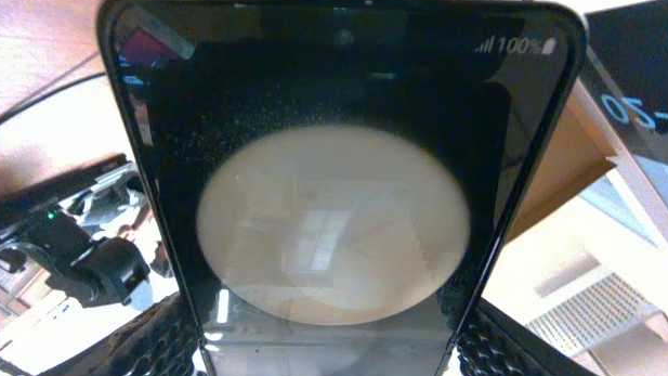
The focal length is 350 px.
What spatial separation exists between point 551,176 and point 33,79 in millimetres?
1024

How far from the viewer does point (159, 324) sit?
0.246 feet

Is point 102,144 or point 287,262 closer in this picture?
point 287,262

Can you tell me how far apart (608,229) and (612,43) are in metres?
1.259

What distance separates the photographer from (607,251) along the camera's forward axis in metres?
1.988

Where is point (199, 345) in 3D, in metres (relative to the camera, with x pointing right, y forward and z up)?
(-0.036, 0.094, -0.042)

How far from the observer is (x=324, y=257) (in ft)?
0.247

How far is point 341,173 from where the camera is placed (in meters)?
0.064

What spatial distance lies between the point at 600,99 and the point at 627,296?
6.167 ft

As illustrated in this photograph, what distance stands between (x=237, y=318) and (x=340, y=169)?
0.050 metres

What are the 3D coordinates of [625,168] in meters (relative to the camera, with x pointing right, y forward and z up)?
(0.779, 0.930, 0.052)

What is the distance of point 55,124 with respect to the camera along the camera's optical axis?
0.344 m

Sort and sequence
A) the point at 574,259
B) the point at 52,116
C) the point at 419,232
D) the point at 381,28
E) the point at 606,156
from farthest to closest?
the point at 574,259 > the point at 606,156 > the point at 52,116 > the point at 419,232 > the point at 381,28

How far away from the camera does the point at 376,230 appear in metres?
0.071

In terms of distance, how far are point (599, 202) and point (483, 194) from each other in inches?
64.87

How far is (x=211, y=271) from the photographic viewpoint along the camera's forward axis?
78mm

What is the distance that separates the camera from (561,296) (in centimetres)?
235.8

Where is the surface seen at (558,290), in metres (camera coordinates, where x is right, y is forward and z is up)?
(1.528, 2.375, -0.702)

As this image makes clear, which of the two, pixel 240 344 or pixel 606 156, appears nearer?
pixel 240 344

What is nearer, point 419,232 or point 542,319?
point 419,232

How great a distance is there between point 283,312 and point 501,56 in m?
0.071

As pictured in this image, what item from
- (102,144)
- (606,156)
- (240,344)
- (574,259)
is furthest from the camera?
(574,259)

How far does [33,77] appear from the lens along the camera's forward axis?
10.42 inches
